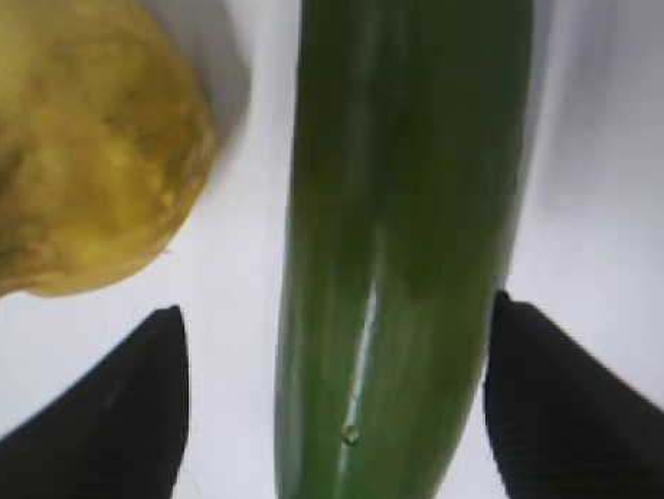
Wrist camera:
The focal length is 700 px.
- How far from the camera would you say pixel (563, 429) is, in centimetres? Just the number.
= 8.9
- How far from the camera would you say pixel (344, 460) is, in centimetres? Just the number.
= 15.8
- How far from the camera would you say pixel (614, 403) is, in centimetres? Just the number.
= 8.7
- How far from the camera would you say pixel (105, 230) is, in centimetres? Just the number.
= 14.4
